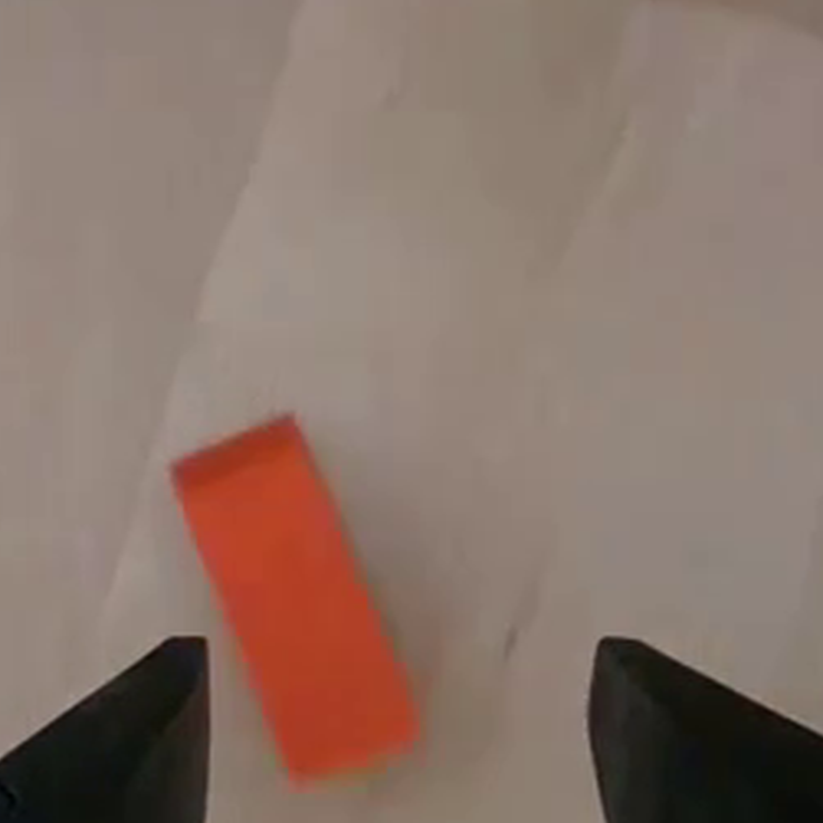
- What's the minimum gripper opening that fits around the small red eraser, in millimetres? Digits only.
= 21
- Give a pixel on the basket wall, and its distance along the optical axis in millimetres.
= not found
